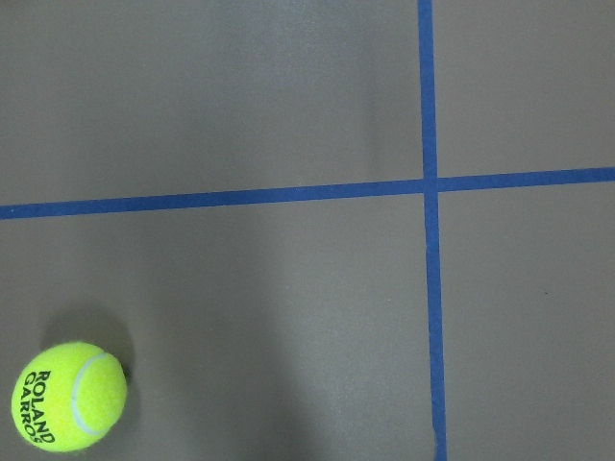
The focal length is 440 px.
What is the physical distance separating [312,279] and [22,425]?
0.674 ft

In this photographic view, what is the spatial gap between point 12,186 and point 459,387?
361 mm

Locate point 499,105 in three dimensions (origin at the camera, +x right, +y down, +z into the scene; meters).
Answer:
(0.136, -0.088, 0.314)

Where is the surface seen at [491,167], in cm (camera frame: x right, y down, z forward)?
(13.2, -4.4, 31.8)

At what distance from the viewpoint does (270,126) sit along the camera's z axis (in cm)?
31.7

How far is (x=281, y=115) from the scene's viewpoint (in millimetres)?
316

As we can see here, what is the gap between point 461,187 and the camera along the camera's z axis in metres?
0.32

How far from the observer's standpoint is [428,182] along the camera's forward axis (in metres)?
0.32

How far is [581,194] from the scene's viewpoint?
0.32 meters

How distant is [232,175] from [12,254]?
173 mm

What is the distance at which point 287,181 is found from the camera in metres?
0.32

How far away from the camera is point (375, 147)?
317 millimetres

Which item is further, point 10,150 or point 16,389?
point 10,150

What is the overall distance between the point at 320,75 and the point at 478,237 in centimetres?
16.3

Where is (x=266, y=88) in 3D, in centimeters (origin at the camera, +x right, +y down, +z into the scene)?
(-2.9, -9.9, 31.5)

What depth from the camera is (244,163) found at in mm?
319

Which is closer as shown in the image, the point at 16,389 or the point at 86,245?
the point at 16,389

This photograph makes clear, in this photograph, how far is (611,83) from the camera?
312 mm

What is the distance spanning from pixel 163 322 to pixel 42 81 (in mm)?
194

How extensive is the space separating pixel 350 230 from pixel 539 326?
6.20 inches
